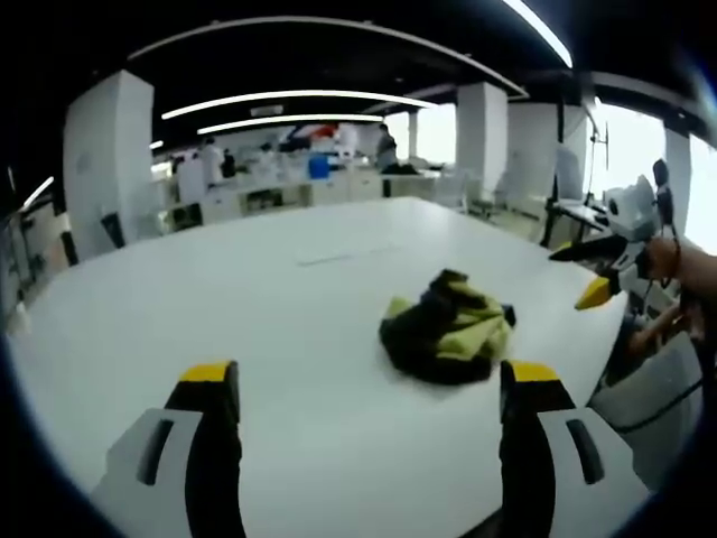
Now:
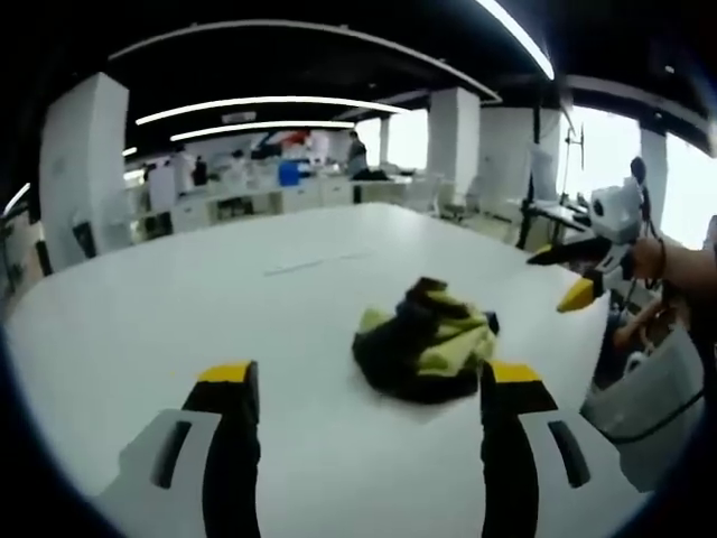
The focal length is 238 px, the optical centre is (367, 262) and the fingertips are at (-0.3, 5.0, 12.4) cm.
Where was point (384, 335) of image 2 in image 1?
[408, 322]
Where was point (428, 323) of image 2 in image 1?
[448, 311]
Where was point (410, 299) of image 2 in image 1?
[433, 289]
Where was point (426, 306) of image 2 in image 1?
[445, 296]
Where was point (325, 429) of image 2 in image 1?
[350, 406]
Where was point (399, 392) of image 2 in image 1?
[420, 374]
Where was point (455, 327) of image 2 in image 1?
[473, 316]
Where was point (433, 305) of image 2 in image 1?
[452, 295]
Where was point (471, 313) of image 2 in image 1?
[488, 304]
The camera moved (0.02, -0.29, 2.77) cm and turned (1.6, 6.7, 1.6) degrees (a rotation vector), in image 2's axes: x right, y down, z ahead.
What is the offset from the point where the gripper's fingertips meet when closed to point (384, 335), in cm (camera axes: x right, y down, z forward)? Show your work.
Same point in image 1: (408, 322)
Lens distortion: small
With the camera's turn undone = (408, 322) rotated by (-1.6, -6.7, -1.6) degrees = (382, 327)
Parallax in y = 327 - 335 = -8 px, too small to triangulate
Estimated depth ≈ 25.5 cm
Right of the camera ≈ 1.9 cm
Down from the camera ≈ 8.1 cm
From the fingertips = (right, down, depth) - fingertips = (1.9, 8.1, 25.5) - (-0.3, 5.0, 12.4) = (2.2, 3.1, 13.1) cm
Is that point where the fingertips would close? no
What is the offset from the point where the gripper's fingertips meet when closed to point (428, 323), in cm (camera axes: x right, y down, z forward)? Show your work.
Same point in image 1: (448, 311)
Lens distortion: small
With the camera's turn undone = (448, 311) rotated by (-1.6, -6.7, -1.6) degrees = (420, 314)
Parallax in y = 314 - 323 = -9 px, too small to triangulate
Estimated depth ≈ 25.4 cm
Right of the camera ≈ 6.8 cm
Down from the camera ≈ 6.8 cm
From the fingertips = (right, down, depth) - fingertips = (6.8, 6.8, 25.4) - (-0.3, 5.0, 12.4) = (7.1, 1.8, 13.0) cm
Is that point where the fingertips would close? no
